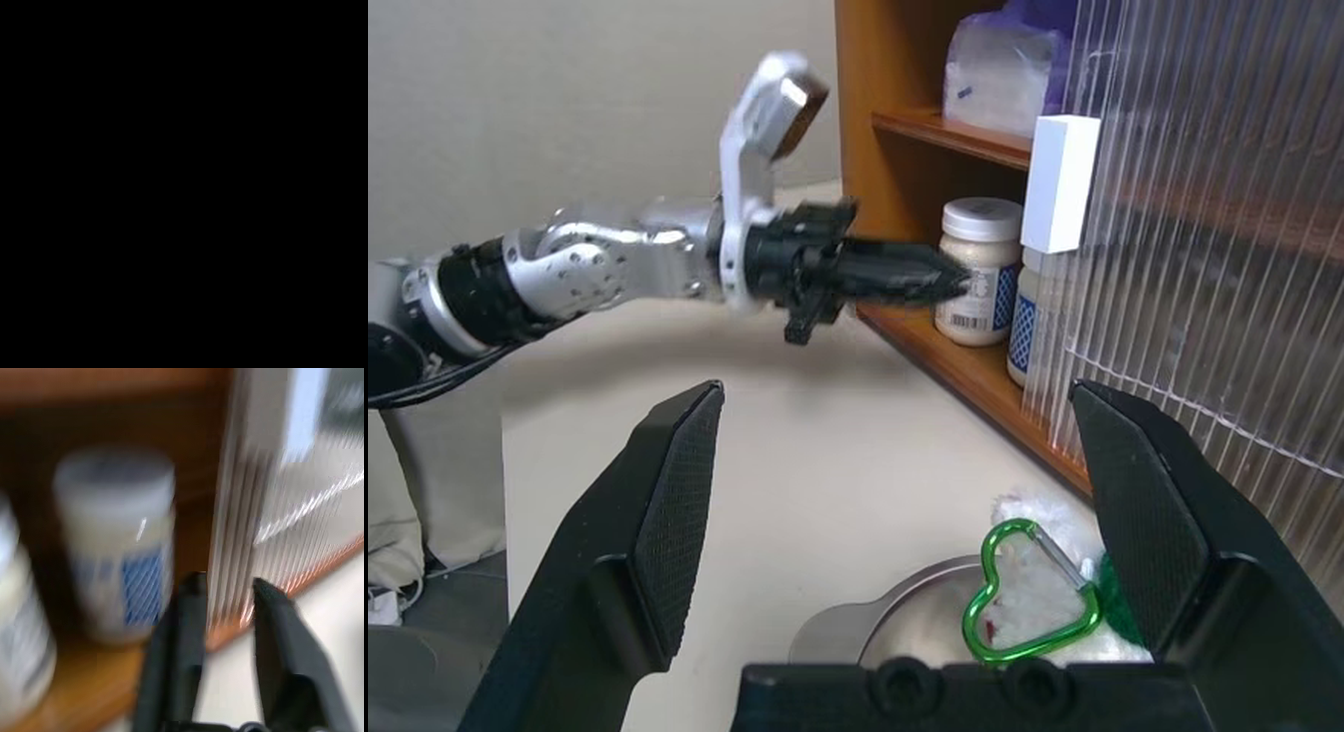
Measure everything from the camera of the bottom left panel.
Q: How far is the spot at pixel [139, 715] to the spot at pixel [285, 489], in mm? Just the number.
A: 118
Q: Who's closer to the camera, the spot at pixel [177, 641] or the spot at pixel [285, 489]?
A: spot at pixel [177, 641]
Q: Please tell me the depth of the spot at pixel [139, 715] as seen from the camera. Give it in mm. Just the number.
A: 66
